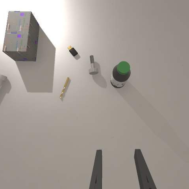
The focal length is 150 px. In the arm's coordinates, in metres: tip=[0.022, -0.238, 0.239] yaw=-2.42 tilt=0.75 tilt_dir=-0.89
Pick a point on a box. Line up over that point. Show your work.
Box: at (21, 36)
Spot straight below the gripper: (104, 133)
Error right in the picture ~ -0.231 m
Error up in the picture ~ 0.271 m
Picture right, in the arm's axes = (cos(yaw), sin(yaw)) = (cos(-2.42), sin(-2.42)) = (-0.751, -0.661)
Picture up, in the arm's axes = (-sin(yaw), cos(yaw)) = (0.661, -0.751)
Move = error right * picture right + error up * picture up = -0.231 * (-0.751, -0.661) + 0.271 * (0.661, -0.751) = (0.353, -0.051) m
Goal = tip + move = (0.022, -0.238) + (0.353, -0.051) = (0.375, -0.289) m
Distance to move = sqrt(0.353**2 + (-0.051)**2) = 0.357 m
Lined up already (within 0.02 m)? 0.357 >= 0.02, so no
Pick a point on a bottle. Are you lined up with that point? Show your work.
Bottle: at (120, 74)
Spot straight below the gripper: (104, 133)
Error right in the picture ~ 0.039 m
Error up in the picture ~ 0.146 m
Picture right, in the arm's axes = (cos(yaw), sin(yaw)) = (cos(-2.42), sin(-2.42)) = (-0.751, -0.661)
Picture up, in the arm's axes = (-sin(yaw), cos(yaw)) = (0.661, -0.751)
Move = error right * picture right + error up * picture up = 0.039 * (-0.751, -0.661) + 0.146 * (0.661, -0.751) = (0.067, -0.135) m
Goal = tip + move = (0.022, -0.238) + (0.067, -0.135) = (0.089, -0.373) m
Distance to move = sqrt(0.067**2 + (-0.135)**2) = 0.151 m
Lined up (within 0.02 m)? 0.151 >= 0.02, so no
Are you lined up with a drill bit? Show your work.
Drill bit: at (64, 87)
Spot straight below the gripper: (104, 133)
Error right in the picture ~ -0.119 m
Error up in the picture ~ 0.139 m
Picture right, in the arm's axes = (cos(yaw), sin(yaw)) = (cos(-2.42), sin(-2.42)) = (-0.751, -0.661)
Picture up, in the arm's axes = (-sin(yaw), cos(yaw)) = (0.661, -0.751)
Move = error right * picture right + error up * picture up = -0.119 * (-0.751, -0.661) + 0.139 * (0.661, -0.751) = (0.181, -0.026) m
Goal = tip + move = (0.022, -0.238) + (0.181, -0.026) = (0.203, -0.264) m
Distance to move = sqrt(0.181**2 + (-0.026)**2) = 0.183 m
Lined up (within 0.02 m)? 0.183 >= 0.02, so no
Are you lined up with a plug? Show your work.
Plug: at (72, 50)
Spot straight below the gripper: (104, 133)
Error right in the picture ~ -0.097 m
Error up in the picture ~ 0.256 m
Picture right, in the arm's axes = (cos(yaw), sin(yaw)) = (cos(-2.42), sin(-2.42)) = (-0.751, -0.661)
Picture up, in the arm's axes = (-sin(yaw), cos(yaw)) = (0.661, -0.751)
Move = error right * picture right + error up * picture up = -0.097 * (-0.751, -0.661) + 0.256 * (0.661, -0.751) = (0.242, -0.128) m
Goal = tip + move = (0.022, -0.238) + (0.242, -0.128) = (0.264, -0.366) m
Distance to move = sqrt(0.242**2 + (-0.128)**2) = 0.274 m
Lined up (within 0.02 m)? 0.274 >= 0.02, so no
